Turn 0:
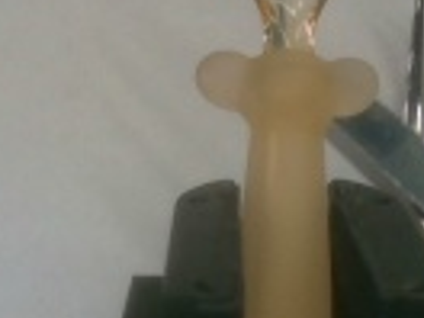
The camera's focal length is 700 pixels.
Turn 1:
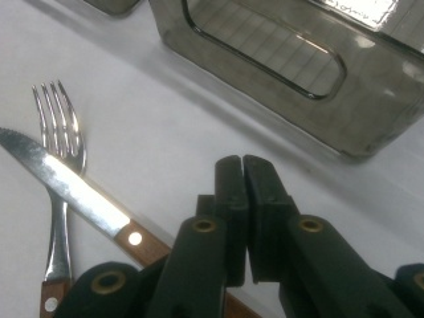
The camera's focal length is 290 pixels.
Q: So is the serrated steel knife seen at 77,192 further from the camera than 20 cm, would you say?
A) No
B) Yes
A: A
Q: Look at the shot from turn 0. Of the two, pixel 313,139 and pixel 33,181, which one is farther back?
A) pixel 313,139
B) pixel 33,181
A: B
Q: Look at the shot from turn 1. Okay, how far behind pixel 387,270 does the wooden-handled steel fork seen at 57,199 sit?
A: 2.2 cm
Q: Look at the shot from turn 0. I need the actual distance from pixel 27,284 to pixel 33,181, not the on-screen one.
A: 2.7 cm
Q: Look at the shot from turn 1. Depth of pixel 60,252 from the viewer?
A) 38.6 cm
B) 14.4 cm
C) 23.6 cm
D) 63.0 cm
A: B
